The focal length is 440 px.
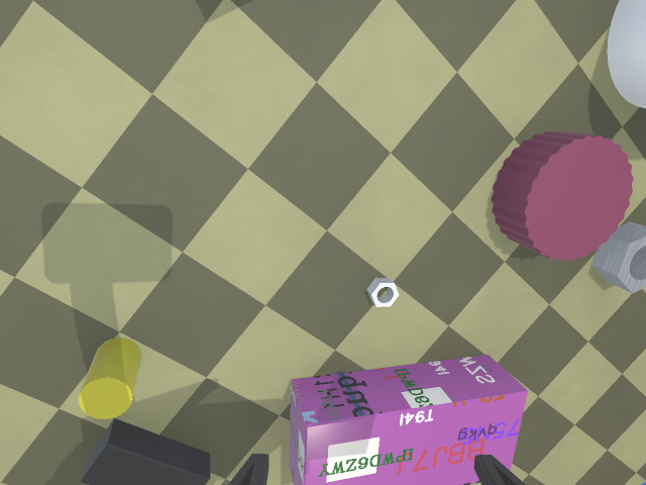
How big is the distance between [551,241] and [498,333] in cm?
6.8

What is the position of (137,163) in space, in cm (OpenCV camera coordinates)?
(-7.3, -3.1, 17.2)

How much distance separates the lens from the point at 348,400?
208mm

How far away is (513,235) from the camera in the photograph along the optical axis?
0.217 m

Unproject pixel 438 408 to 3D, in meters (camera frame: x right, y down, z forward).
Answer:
(0.055, 0.079, 0.208)

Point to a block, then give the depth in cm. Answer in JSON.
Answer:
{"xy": [143, 459], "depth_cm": 19.5}

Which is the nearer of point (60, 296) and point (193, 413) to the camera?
point (60, 296)

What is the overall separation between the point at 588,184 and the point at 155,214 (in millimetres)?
193

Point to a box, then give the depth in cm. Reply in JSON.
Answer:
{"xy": [404, 423], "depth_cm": 20.5}

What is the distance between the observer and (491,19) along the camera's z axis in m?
0.191

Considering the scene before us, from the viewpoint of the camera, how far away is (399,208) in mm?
208

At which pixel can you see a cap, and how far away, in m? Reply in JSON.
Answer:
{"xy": [111, 379], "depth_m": 0.166}

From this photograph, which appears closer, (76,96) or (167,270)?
(76,96)

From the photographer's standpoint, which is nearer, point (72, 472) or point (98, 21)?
point (98, 21)

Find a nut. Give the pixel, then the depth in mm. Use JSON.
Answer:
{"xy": [386, 298], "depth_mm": 218}

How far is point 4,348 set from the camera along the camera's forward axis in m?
0.181

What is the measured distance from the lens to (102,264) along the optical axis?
0.181 meters

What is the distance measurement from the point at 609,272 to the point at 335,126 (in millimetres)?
174

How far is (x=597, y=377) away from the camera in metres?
0.283

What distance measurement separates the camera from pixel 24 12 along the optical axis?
0.487 feet

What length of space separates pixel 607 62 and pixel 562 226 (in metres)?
0.084
